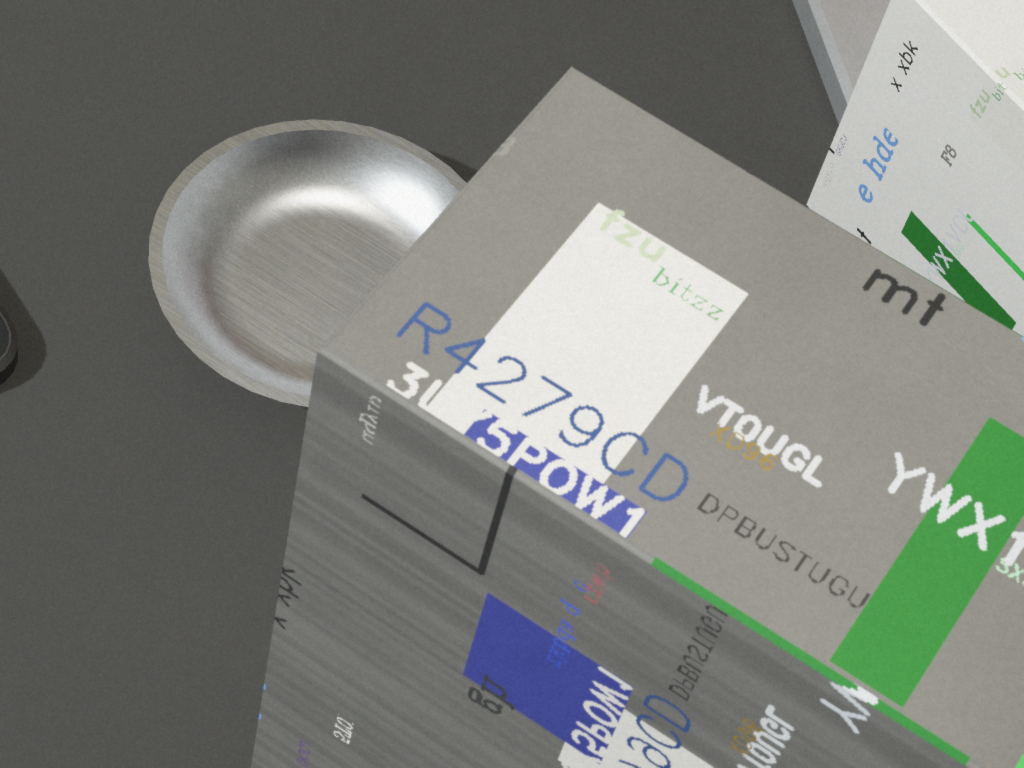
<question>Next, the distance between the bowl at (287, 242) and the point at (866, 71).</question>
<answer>~137 millimetres.</answer>
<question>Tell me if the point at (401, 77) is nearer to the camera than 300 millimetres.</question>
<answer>No.</answer>
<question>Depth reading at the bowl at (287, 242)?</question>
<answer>~578 millimetres.</answer>
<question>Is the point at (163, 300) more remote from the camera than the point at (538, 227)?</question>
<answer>Yes.</answer>
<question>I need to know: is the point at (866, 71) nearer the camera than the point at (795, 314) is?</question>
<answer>No.</answer>
